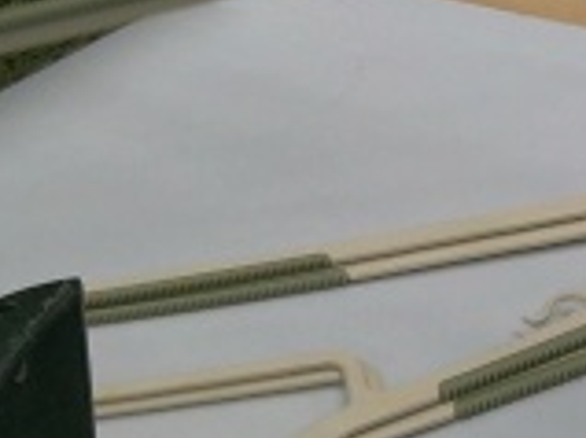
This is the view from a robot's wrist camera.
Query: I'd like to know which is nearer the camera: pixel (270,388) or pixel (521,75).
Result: Pixel (270,388).
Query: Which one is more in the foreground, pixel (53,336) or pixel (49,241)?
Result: Pixel (53,336).
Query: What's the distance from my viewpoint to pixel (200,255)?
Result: 33.8 centimeters.
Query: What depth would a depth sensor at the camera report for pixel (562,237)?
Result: 31.2 centimeters.
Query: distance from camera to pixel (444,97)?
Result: 41.3 centimeters.
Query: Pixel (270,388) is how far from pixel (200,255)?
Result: 8.3 centimeters.
